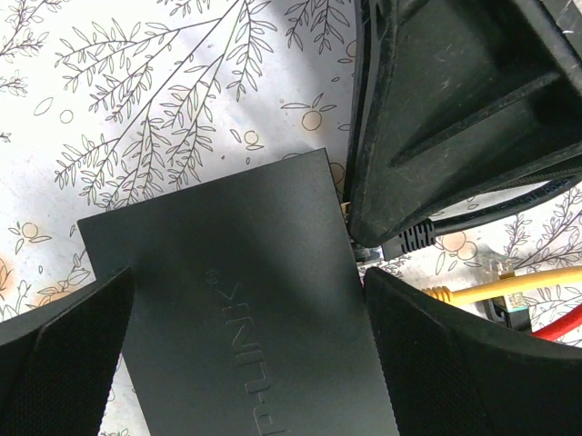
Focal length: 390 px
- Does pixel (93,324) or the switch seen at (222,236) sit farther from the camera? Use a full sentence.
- As for pixel (93,324) and the switch seen at (222,236), the farther away is the switch seen at (222,236).
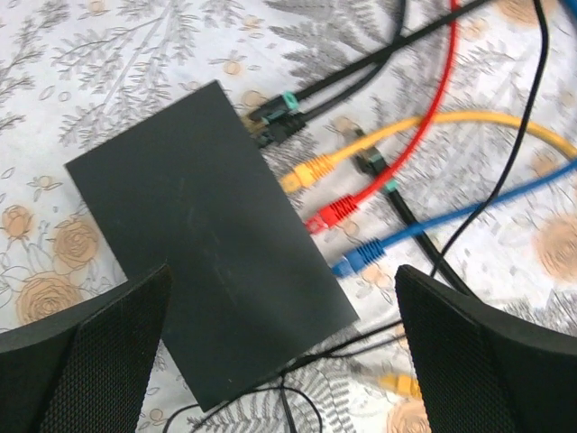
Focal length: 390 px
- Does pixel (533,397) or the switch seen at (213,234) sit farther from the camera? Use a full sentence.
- As for pixel (533,397) and the switch seen at (213,234), the farther away is the switch seen at (213,234).
